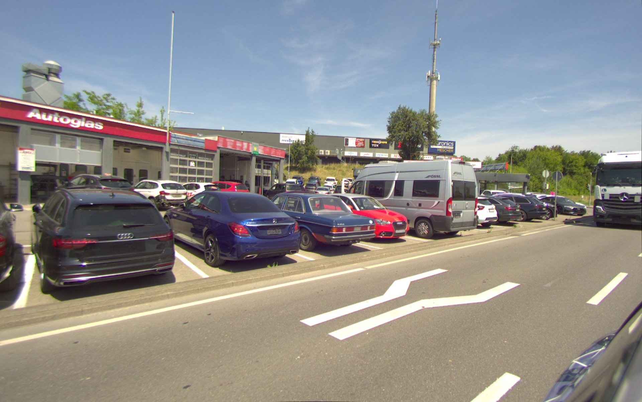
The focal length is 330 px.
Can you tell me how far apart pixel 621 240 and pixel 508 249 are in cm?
585

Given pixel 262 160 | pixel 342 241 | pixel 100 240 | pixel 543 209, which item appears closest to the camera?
pixel 100 240

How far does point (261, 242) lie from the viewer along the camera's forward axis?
6293mm

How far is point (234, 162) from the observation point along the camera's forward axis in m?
37.1

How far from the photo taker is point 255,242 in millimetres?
6260

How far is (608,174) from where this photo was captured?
17884 mm

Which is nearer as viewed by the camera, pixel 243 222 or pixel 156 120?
pixel 243 222

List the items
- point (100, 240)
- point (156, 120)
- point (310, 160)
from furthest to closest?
point (310, 160) → point (156, 120) → point (100, 240)

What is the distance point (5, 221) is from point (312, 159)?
63148 millimetres

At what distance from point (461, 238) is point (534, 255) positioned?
2.56 metres

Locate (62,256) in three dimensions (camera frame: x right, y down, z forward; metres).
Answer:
(-3.40, 0.77, 4.45)

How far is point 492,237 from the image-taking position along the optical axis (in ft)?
38.8

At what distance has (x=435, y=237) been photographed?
11848 millimetres

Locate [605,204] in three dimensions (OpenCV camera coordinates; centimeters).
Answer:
(1480, 38, 1702)

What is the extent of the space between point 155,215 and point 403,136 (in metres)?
57.9

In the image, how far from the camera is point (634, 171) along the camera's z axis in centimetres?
1776

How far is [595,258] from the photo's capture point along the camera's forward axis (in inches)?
316

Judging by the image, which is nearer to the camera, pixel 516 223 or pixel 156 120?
pixel 516 223

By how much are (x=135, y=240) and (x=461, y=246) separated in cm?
843

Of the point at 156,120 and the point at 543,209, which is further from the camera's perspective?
the point at 156,120

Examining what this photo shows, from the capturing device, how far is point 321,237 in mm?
8194

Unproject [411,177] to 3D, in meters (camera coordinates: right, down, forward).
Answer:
(3.45, -0.70, 12.11)

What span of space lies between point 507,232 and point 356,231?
26.1 feet
